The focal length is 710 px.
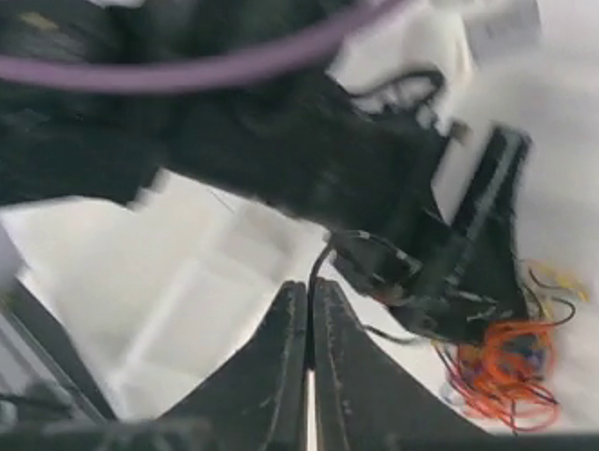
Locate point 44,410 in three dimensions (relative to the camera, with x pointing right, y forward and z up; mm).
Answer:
(-219, 609, -158)

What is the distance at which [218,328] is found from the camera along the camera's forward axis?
510 mm

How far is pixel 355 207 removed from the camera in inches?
12.14

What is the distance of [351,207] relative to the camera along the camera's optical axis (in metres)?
0.308

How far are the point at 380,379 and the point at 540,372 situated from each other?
0.323 meters

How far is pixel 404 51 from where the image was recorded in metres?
0.334

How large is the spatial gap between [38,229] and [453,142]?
0.448 metres

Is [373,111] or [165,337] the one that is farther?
[165,337]

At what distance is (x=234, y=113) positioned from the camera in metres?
0.270

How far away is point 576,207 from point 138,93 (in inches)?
10.93

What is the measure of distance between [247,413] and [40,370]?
2.153 feet

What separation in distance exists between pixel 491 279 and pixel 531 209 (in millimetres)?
113

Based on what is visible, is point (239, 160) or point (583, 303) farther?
point (583, 303)

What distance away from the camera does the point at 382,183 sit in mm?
308

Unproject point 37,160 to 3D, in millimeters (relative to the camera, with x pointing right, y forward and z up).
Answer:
(-97, 259, 24)

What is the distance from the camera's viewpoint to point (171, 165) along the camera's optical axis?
275mm

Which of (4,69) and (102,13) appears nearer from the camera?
(4,69)

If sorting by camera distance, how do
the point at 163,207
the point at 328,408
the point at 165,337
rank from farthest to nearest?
the point at 163,207
the point at 165,337
the point at 328,408

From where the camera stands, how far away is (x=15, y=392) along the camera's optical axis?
0.690 m

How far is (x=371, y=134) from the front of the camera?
297 millimetres

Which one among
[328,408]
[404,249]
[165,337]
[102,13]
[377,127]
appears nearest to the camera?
[328,408]

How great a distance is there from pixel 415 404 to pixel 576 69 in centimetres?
42.1

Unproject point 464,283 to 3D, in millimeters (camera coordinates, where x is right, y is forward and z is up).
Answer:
(76, 324, -26)
